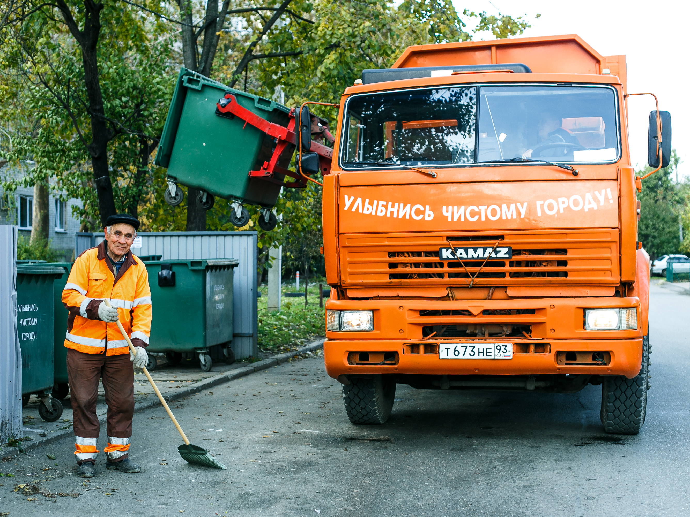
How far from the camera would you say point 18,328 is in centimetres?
631

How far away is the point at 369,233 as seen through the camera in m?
5.76

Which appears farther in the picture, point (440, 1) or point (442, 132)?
point (440, 1)

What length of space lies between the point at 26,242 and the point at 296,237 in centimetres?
1013

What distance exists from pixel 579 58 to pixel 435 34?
5905mm

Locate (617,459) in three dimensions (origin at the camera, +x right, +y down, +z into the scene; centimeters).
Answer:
(190, 140, 543)

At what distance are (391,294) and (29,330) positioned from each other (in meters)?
3.04

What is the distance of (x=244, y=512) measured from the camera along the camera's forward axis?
433 centimetres

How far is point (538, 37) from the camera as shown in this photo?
7310mm

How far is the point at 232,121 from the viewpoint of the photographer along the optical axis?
328 inches

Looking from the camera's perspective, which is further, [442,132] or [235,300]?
[235,300]

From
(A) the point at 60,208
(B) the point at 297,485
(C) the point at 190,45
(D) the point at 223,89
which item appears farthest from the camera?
(A) the point at 60,208

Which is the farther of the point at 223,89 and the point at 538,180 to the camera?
the point at 223,89

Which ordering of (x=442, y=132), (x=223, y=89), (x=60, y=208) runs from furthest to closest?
(x=60, y=208)
(x=223, y=89)
(x=442, y=132)

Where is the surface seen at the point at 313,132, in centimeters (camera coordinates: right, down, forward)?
(-33, -133, 821)

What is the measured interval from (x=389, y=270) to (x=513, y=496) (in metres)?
1.90

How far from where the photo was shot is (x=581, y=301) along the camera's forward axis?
547 centimetres

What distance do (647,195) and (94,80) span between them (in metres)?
54.2

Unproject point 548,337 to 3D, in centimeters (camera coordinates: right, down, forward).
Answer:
(144, 56, 548)

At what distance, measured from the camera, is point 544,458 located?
547 centimetres

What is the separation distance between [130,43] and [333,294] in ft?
34.1

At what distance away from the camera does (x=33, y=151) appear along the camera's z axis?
1359 centimetres

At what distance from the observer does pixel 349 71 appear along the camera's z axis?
11.8 m
